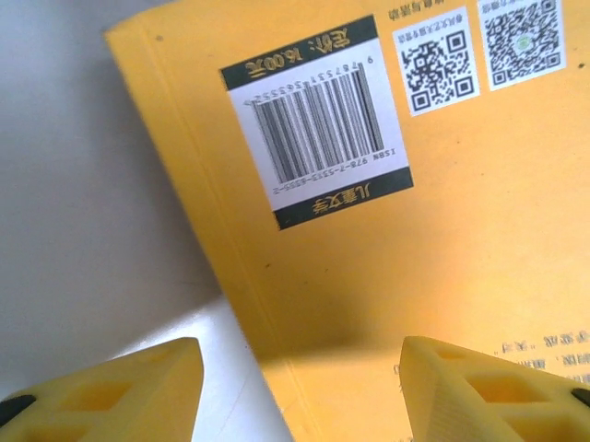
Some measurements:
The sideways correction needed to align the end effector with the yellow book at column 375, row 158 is 1.6 centimeters right.
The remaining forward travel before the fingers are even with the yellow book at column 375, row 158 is 1.0 centimeters.
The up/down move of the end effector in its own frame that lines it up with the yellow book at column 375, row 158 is 4.9 centimeters up.
